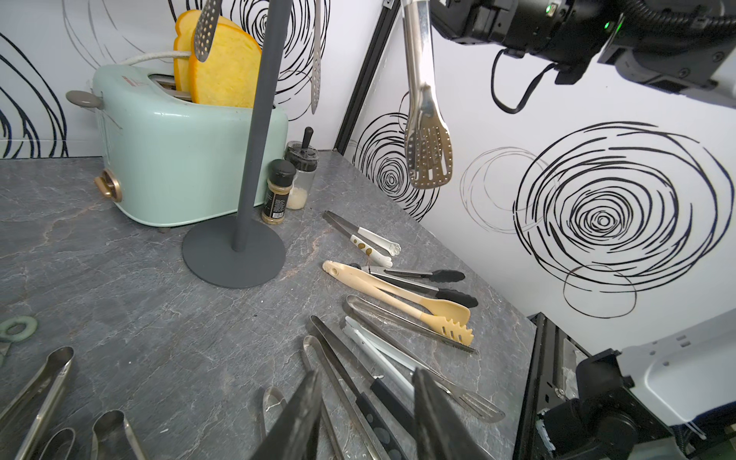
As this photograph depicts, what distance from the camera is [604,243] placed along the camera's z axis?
533 millimetres

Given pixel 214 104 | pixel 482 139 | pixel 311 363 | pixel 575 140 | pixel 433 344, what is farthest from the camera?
pixel 482 139

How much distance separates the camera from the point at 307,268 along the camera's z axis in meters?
0.43

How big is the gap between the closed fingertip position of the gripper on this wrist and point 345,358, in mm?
259

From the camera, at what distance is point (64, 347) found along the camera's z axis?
0.765ft

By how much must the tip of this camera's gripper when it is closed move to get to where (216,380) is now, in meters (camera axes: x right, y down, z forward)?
(-0.154, 0.093, 0.171)

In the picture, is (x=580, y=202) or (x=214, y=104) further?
(x=580, y=202)

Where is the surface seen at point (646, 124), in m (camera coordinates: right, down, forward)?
(0.505, -0.182, 0.462)

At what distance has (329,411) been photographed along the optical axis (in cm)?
28.6

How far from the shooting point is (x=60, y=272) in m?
0.28

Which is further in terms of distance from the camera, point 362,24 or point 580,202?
point 362,24

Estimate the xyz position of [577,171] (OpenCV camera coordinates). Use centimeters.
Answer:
(43.9, -11.9, 53.2)

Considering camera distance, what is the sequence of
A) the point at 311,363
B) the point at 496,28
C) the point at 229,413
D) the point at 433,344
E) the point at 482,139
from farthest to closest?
the point at 482,139
the point at 433,344
the point at 311,363
the point at 229,413
the point at 496,28

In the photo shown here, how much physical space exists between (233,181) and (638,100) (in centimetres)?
70.6

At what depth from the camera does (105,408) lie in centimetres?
22.0

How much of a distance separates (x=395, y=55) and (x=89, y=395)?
0.83m

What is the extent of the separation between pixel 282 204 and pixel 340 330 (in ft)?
0.73

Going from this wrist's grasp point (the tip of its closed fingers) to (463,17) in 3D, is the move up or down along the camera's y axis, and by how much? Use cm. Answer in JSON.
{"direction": "up", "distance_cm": 22.9}

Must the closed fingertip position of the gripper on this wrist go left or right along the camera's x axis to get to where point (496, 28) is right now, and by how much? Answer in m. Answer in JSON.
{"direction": "right", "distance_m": 0.111}

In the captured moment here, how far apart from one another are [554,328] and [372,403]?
0.52 metres

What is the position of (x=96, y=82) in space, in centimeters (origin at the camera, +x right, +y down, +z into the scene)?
(-28.9, -15.2, 27.7)

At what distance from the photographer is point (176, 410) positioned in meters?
0.24

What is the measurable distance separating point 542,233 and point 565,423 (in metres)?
0.37

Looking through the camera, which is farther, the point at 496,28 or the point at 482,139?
the point at 482,139

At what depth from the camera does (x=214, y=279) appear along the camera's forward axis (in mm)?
341

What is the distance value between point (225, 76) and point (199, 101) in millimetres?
46

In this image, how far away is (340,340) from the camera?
1.108 ft
